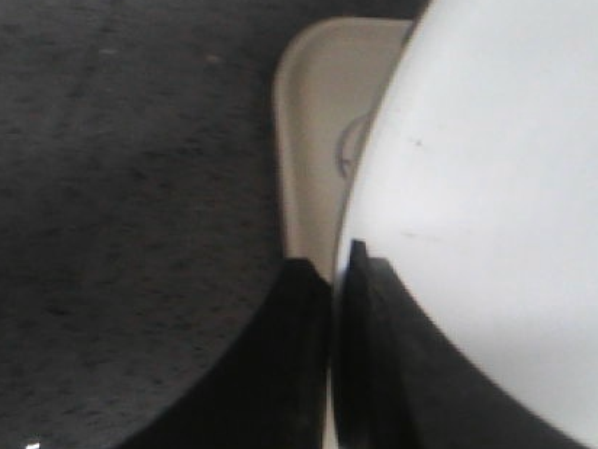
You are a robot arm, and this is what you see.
Q1. Which of point (96, 301) and point (529, 138) is the camera farther from?
A1. point (96, 301)

Q2. How far does point (559, 128) lie from the point of view of this shot? (in inches)
A2. 5.7

Q3. How far away does point (41, 249) sit from the point where this was shot? (in inches)
A3. 9.4

Q4. Report the depth value at point (383, 375). (in inches)
A4. 3.4

